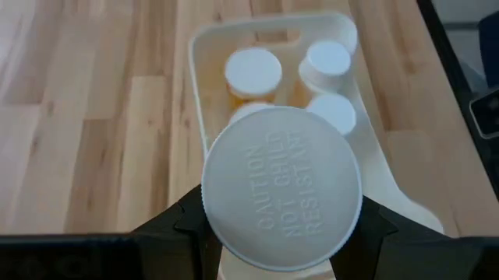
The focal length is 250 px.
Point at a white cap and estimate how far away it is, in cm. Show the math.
Pixel: (281, 190)
Edge pixels: (204, 209), (358, 170)
Span in the image = √((358 − 204)² + (209 − 170)²) = 159 px
Actual span ≈ 4.7 cm
Distance = focal length × actual span / span in the image = 250 × 4.7 / 159 = 7.4 cm
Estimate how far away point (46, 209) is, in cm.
22.5
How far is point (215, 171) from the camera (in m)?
0.077
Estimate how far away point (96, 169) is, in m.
0.241
